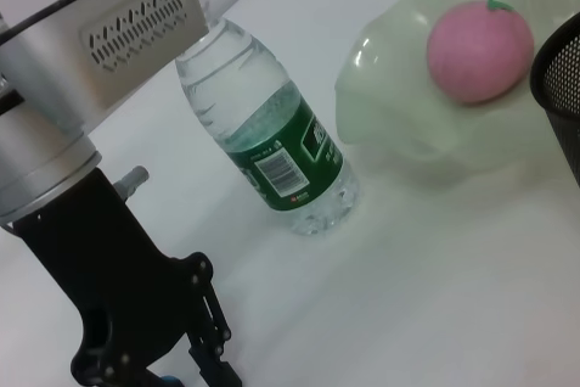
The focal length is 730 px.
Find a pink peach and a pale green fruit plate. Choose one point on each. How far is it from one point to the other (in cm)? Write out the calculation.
Pink peach: pixel (482, 51), depth ≈ 44.5 cm
Pale green fruit plate: pixel (388, 110), depth ≈ 49.0 cm
Offset in the image plane ≈ 5.9 cm
Depth offset = 49.0 - 44.5 = 4.5 cm
Total distance = sqrt(offset in the image plane^2 + depth offset^2) = sqrt(5.9^2 + 4.5^2) = 7.4 cm
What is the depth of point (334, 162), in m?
0.460
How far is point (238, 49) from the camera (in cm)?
41.4
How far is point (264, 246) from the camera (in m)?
0.502
